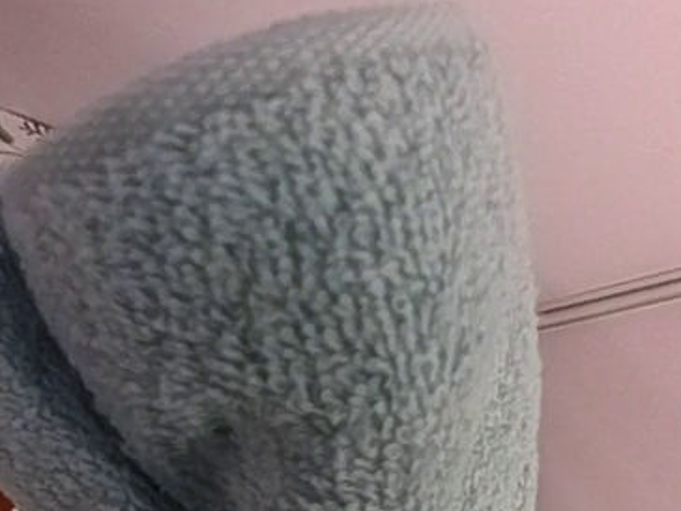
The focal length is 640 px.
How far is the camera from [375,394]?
0.061 metres

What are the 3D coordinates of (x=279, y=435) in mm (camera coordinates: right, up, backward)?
(-6, -18, -62)

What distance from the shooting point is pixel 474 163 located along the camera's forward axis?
0.062 meters

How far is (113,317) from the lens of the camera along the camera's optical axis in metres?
0.060

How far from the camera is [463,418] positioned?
0.217 ft

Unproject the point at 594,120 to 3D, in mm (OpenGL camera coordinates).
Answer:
(172, 94, -406)

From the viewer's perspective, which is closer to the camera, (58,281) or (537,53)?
(58,281)

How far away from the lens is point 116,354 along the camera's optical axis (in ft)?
0.202

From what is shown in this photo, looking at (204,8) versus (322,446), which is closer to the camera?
(322,446)

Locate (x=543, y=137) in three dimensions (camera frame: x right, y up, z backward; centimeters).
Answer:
(14.2, 8.4, -42.8)

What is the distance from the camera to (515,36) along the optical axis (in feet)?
1.071

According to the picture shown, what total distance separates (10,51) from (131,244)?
307 millimetres

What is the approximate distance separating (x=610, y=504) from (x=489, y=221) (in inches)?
30.99

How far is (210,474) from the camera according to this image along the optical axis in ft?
0.221

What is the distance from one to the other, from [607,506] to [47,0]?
0.783 meters

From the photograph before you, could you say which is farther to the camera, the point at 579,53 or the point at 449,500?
the point at 579,53

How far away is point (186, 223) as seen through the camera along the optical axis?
0.183 feet

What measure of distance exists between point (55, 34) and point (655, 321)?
2.405 ft

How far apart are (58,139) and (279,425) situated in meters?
0.037

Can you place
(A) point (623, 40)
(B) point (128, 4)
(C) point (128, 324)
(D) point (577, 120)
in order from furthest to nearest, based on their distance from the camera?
(D) point (577, 120) → (A) point (623, 40) → (B) point (128, 4) → (C) point (128, 324)

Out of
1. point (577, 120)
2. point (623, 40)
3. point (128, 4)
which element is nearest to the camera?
point (128, 4)

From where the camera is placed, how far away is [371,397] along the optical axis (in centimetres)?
6.1

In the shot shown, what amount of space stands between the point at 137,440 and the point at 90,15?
0.278 meters
